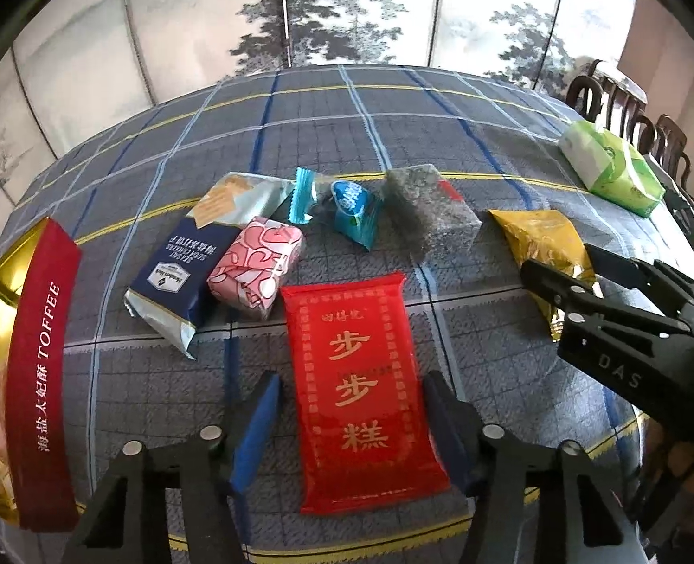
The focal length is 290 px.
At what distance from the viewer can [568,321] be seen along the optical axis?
8.6cm

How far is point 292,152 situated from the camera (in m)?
0.220

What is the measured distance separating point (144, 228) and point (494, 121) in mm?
385

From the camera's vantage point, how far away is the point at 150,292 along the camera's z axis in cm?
12.9

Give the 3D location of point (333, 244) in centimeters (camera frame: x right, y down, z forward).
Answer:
(-0.8, -2.2, 16.4)

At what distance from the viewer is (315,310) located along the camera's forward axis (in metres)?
0.125

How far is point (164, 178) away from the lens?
215mm

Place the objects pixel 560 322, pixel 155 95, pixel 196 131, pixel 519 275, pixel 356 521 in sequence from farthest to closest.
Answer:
1. pixel 155 95
2. pixel 196 131
3. pixel 519 275
4. pixel 560 322
5. pixel 356 521

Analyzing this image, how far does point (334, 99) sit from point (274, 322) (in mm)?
280

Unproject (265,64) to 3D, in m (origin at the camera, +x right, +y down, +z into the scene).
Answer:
(-0.259, -0.692, 0.681)

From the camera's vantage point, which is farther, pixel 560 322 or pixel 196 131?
pixel 196 131

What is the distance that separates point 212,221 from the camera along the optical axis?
15.5 centimetres

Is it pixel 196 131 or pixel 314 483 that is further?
pixel 196 131

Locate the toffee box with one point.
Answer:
[33, 358]

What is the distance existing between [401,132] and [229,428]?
265 millimetres

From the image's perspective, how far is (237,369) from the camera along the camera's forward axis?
123 millimetres

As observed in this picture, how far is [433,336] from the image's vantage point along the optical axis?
133mm

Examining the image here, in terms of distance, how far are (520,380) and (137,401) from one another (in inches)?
7.90
